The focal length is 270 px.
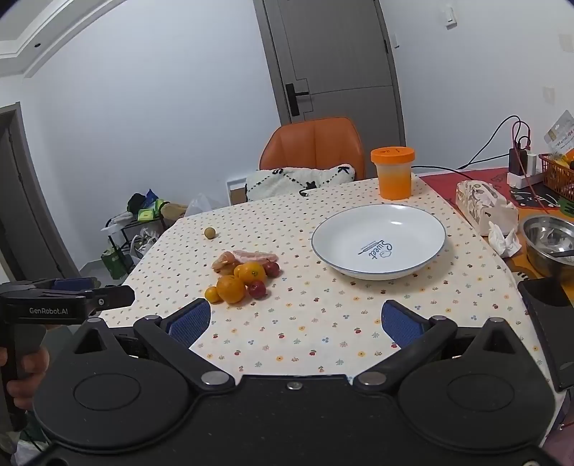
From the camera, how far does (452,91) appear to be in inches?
39.39

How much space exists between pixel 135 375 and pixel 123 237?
249.0cm

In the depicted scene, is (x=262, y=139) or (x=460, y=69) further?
(x=262, y=139)

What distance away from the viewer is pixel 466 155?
3.505 ft

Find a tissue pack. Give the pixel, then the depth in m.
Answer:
(482,206), 0.363 m

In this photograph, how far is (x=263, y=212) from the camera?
2.177ft

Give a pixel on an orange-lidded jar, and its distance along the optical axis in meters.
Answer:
(393, 172), 0.546 meters

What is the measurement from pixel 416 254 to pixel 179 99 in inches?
76.42

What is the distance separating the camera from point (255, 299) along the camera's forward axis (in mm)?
375

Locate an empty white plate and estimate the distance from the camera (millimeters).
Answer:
(380, 240), 432 millimeters

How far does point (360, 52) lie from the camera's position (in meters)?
1.51

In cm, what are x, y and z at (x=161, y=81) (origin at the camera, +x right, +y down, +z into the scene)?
(-98.9, -115.6, 157.2)

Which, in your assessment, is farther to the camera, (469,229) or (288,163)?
(288,163)

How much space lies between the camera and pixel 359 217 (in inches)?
18.63

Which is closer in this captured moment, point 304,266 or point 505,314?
point 505,314

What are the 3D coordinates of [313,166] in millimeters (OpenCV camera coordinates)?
(80, -313, 1166)

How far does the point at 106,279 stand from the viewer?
2088mm

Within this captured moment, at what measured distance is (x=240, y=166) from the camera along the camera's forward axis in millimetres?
1910

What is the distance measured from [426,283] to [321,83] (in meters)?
1.72

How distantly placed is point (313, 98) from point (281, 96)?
22.6 cm
